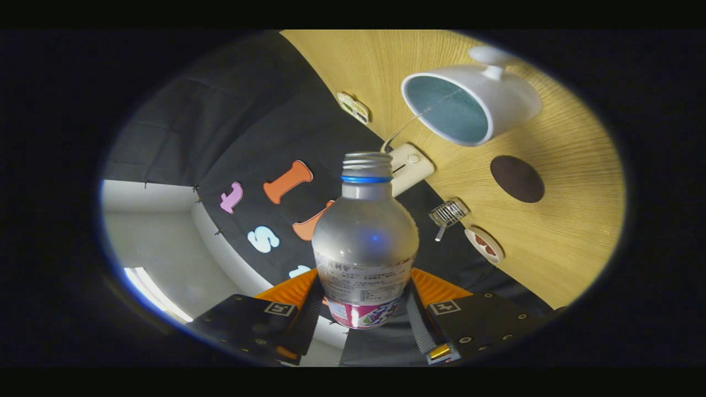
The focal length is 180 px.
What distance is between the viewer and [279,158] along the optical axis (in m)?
0.826

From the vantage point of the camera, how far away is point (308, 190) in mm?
844

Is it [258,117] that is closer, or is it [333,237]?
[333,237]

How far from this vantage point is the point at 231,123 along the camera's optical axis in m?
0.687

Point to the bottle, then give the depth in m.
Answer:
(364, 242), 0.086 m

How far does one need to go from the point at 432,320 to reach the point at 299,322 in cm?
6.5

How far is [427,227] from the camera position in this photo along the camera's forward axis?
81.8cm

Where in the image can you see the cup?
(469,105)

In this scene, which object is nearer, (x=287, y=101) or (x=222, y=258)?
(x=287, y=101)

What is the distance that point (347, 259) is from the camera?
0.284ft

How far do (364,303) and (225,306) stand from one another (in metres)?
0.083

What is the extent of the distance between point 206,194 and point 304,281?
1.277 meters

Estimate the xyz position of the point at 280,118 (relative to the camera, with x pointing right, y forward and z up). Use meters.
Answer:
(-0.398, 0.775, 0.519)

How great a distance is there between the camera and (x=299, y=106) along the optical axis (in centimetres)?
75.4

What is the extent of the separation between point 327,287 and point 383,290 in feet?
0.122

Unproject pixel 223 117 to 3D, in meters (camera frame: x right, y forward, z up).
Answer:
(-0.684, 0.620, 0.519)

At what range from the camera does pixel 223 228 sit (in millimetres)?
935

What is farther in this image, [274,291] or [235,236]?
[235,236]

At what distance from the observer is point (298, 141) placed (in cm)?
80.4
